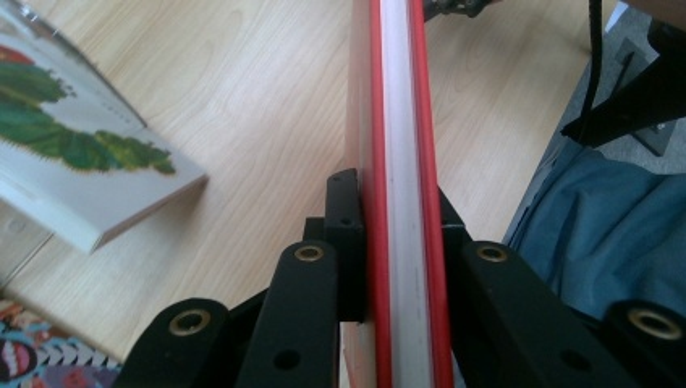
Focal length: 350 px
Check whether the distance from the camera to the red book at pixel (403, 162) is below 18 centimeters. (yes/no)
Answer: Yes
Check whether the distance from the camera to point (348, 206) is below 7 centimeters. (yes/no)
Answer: No
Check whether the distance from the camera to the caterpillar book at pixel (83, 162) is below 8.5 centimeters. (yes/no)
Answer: No
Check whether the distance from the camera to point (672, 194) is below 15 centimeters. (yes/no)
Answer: No
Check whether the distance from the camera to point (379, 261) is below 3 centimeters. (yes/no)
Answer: No
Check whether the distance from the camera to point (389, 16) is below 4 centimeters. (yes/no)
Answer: No
